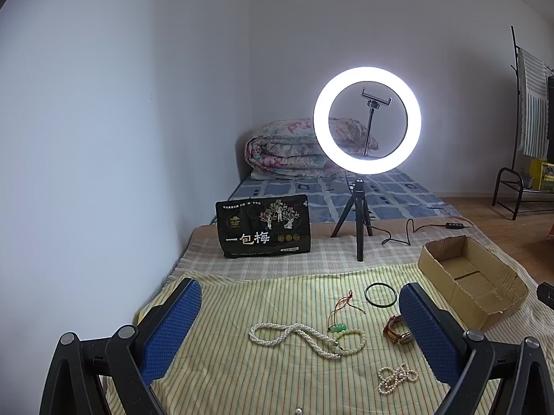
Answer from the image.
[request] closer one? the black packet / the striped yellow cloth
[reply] striped yellow cloth
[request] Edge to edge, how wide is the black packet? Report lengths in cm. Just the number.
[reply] 14.8
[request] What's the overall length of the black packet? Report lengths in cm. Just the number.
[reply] 23.4
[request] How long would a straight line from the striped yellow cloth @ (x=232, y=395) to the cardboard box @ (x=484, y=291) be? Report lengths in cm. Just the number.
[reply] 55.1
